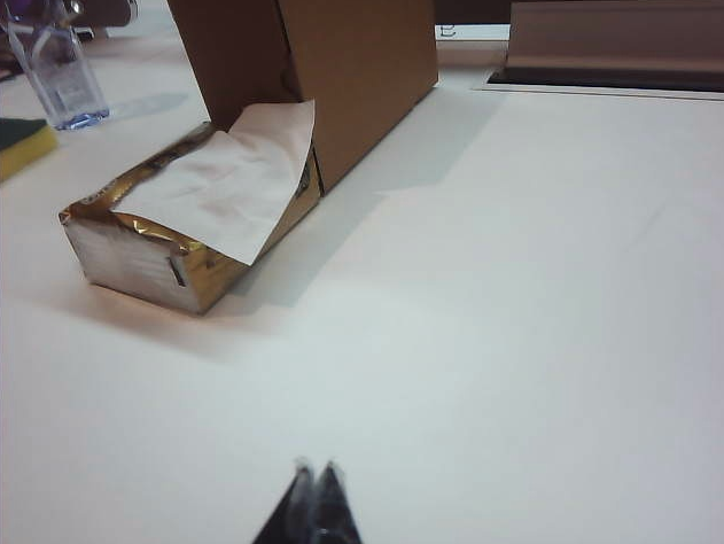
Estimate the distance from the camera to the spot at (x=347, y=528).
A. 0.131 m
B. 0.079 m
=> B.
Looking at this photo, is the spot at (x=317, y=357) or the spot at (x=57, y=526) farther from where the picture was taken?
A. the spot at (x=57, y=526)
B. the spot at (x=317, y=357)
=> B.
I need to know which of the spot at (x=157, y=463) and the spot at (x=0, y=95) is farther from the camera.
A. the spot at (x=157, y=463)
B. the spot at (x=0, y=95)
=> B.
